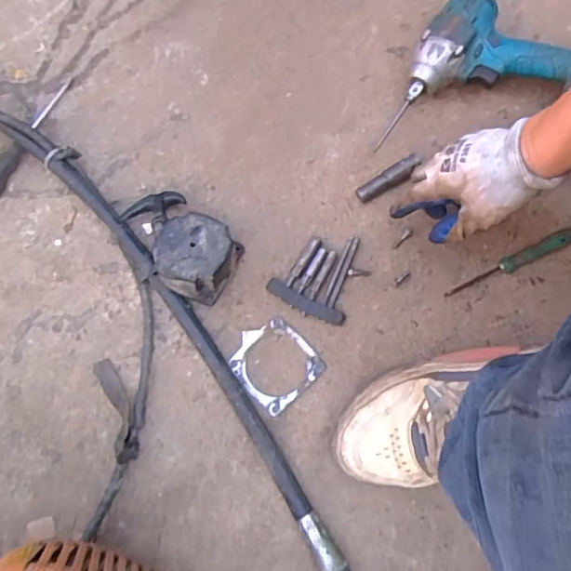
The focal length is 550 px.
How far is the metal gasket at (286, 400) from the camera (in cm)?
60.3
